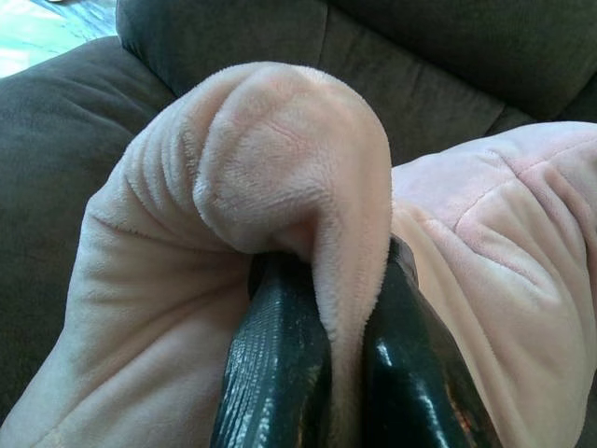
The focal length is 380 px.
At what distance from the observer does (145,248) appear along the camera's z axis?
99mm

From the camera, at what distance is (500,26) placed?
50.9 centimetres

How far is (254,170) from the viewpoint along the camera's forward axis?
64 mm

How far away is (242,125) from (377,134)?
2.4 cm

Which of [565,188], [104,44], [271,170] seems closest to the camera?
[271,170]

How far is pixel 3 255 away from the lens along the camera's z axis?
0.265 metres

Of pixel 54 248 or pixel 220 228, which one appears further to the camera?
pixel 54 248

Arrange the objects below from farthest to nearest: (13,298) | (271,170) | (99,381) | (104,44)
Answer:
(104,44)
(13,298)
(99,381)
(271,170)

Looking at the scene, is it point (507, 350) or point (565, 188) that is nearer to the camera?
point (507, 350)

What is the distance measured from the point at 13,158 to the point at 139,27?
267 mm

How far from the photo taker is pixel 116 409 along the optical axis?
93 mm

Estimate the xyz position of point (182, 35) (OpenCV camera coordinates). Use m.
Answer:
(-0.152, -0.237, 0.486)

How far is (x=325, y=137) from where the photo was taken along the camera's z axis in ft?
0.207

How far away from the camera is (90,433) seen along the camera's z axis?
0.091 m

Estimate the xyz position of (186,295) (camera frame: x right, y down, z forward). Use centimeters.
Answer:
(-3.2, 2.1, 10.5)

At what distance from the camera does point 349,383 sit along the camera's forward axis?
5.8cm

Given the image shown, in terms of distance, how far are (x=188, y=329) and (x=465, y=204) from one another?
11.5cm

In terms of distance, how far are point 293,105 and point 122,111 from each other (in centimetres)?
45.2

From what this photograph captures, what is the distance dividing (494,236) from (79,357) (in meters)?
0.140

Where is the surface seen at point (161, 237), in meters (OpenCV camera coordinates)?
(-0.036, 0.005, 0.097)

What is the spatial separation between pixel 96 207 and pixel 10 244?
0.764 ft

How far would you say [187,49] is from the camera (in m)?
0.492

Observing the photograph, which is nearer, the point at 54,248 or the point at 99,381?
the point at 99,381
